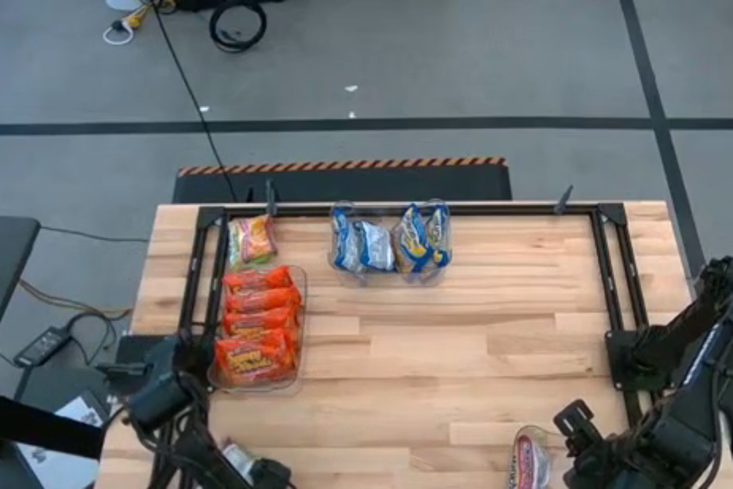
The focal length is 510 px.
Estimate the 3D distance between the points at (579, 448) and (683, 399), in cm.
19.7
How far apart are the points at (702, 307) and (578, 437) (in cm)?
26.6
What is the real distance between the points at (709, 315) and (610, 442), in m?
0.248
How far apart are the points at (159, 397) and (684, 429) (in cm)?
64.5
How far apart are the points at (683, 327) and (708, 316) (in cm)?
6.2
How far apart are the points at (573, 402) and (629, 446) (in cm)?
15.4
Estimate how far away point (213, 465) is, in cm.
65.0
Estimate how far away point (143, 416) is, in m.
0.655
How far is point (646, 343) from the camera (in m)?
0.890
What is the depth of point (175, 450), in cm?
63.7
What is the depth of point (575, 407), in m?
0.743
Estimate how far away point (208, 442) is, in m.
0.648
